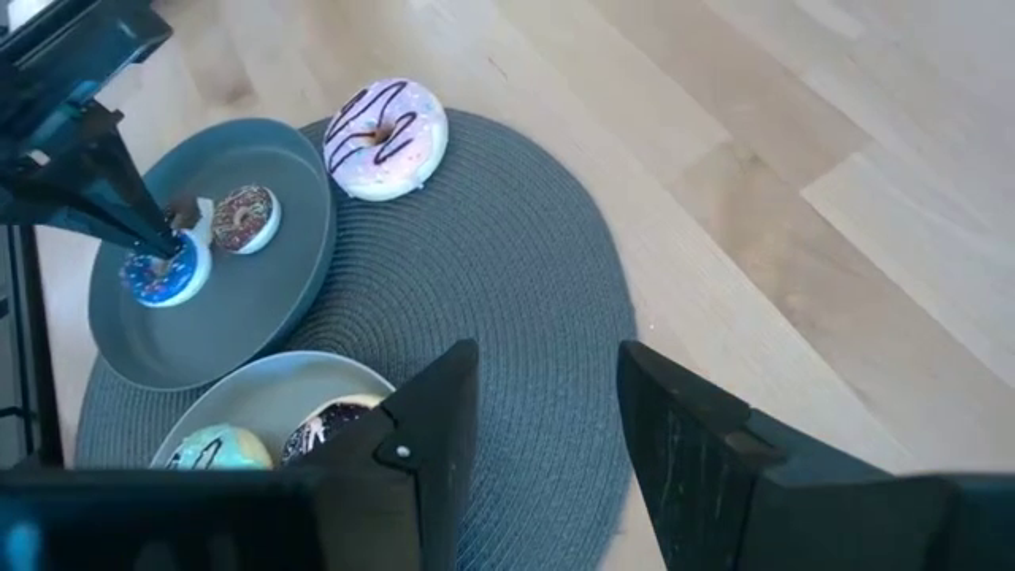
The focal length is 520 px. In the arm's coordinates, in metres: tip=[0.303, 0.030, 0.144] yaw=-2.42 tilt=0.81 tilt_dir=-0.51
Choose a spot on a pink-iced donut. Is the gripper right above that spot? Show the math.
Pink-iced donut: pixel (386, 135)
Where the gripper would land: (638, 443)
Gap right in the picture ~ -0.131 m
Gap up in the picture ~ 0.182 m
Picture right, in the arm's axes = (cos(yaw), sin(yaw)) = (cos(-2.42), sin(-2.42)) = (-0.751, -0.661)
Picture up, in the arm's axes = (-sin(yaw), cos(yaw)) = (0.661, -0.751)
Move = gap right * picture right + gap up * picture up = -0.131 * (-0.751, -0.661) + 0.182 * (0.661, -0.751) = (0.219, -0.050) m
Goal = tip + move = (0.303, 0.030) + (0.219, -0.050) = (0.522, -0.020) m
Length of the move = sqrt(0.219**2 + (-0.050)**2) = 0.225 m
Lined up (within 0.02 m)? 0.225 >= 0.02, so no
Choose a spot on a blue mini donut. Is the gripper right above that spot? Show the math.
Blue mini donut: pixel (156, 278)
Where the gripper would land: (638, 443)
Gap right in the picture ~ -0.262 m
Gap up in the picture ~ 0.093 m
Picture right, in the arm's axes = (cos(yaw), sin(yaw)) = (cos(-2.42), sin(-2.42)) = (-0.751, -0.661)
Picture up, in the arm's axes = (-sin(yaw), cos(yaw)) = (0.661, -0.751)
Move = gap right * picture right + gap up * picture up = -0.262 * (-0.751, -0.661) + 0.093 * (0.661, -0.751) = (0.258, 0.103) m
Goal = tip + move = (0.303, 0.030) + (0.258, 0.103) = (0.561, 0.133) m
Length of the move = sqrt(0.258**2 + 0.103**2) = 0.278 m
Lined up (within 0.02 m)? 0.278 >= 0.02, so no
